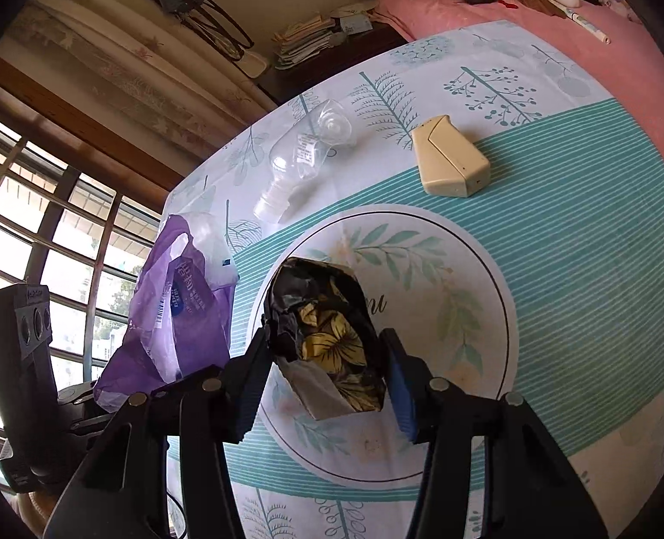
depth reading for the spot at (469, 87): 181 millimeters
depth reading for the spot at (164, 211): 423 millimeters
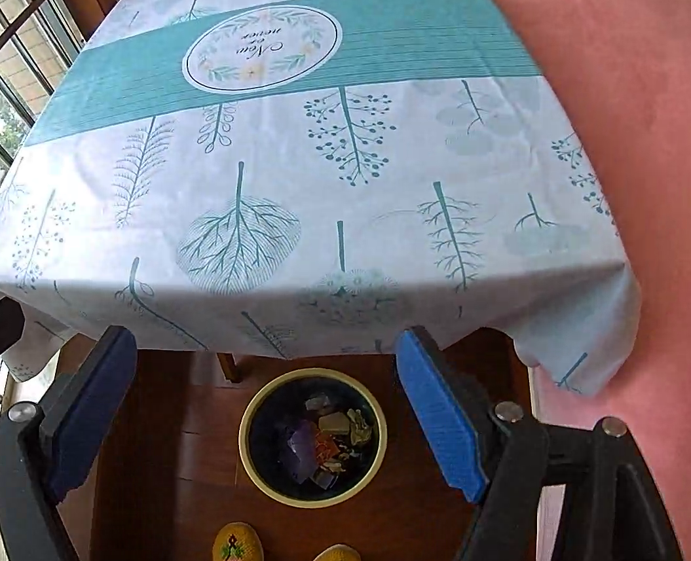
depth reading for the spot at (503, 228): 296 millimeters
depth reading for the spot at (340, 91): 376 millimeters
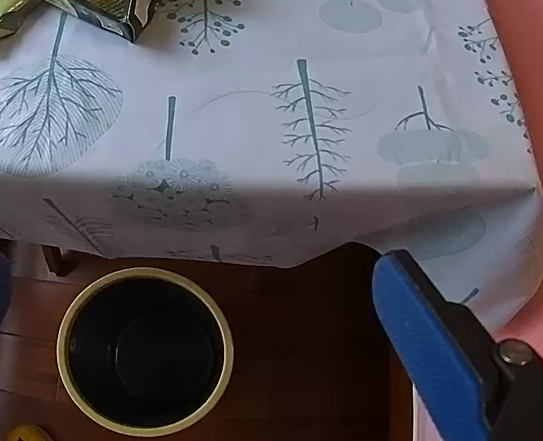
depth reading for the spot at (14, 411): 794 millimeters
depth reading for the spot at (5, 127): 263 millimeters
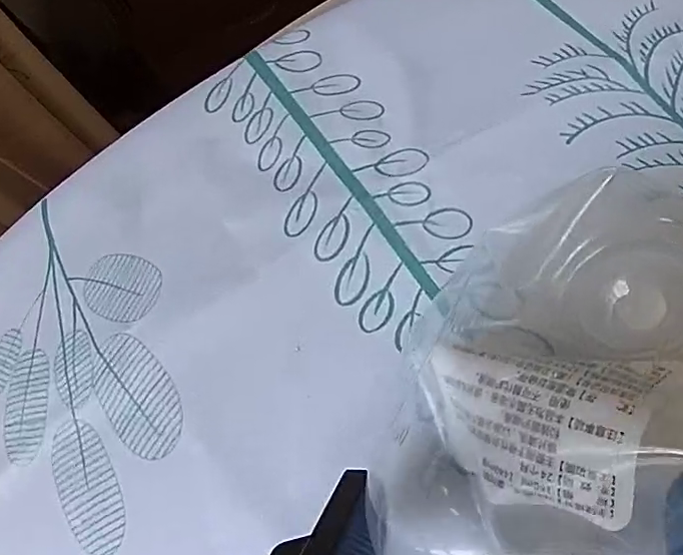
depth reading for the spot at (539, 101): 169 millimeters
depth reading for the spot at (150, 482): 159 millimeters
